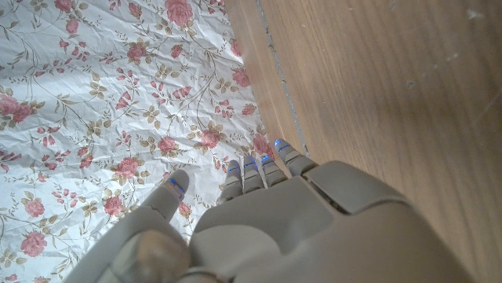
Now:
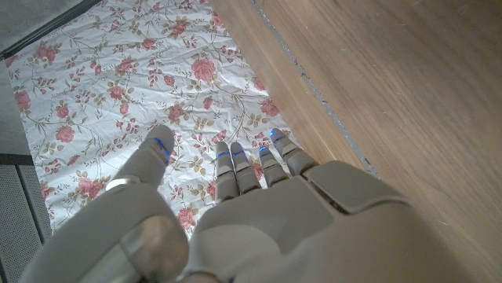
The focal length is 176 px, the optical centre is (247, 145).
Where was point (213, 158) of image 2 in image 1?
[171, 113]
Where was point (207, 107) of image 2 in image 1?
[175, 56]
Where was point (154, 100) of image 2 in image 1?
[113, 28]
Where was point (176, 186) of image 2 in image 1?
[125, 133]
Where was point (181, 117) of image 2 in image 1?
[143, 58]
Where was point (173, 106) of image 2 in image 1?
[136, 43]
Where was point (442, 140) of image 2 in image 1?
[357, 138]
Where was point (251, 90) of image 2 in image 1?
[227, 53]
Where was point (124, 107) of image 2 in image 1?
[72, 24]
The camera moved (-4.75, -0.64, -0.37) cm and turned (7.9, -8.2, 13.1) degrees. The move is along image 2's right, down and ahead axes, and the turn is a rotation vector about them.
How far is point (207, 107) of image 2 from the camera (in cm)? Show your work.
Match in image 1: (175, 56)
Lens distortion: small, but non-square pixels can throw off triangulation
Estimated depth ≈ 59.5 cm
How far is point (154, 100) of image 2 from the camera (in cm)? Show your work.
Match in image 1: (113, 28)
Lens distortion: small, but non-square pixels can throw off triangulation
Estimated depth ≈ 62.4 cm
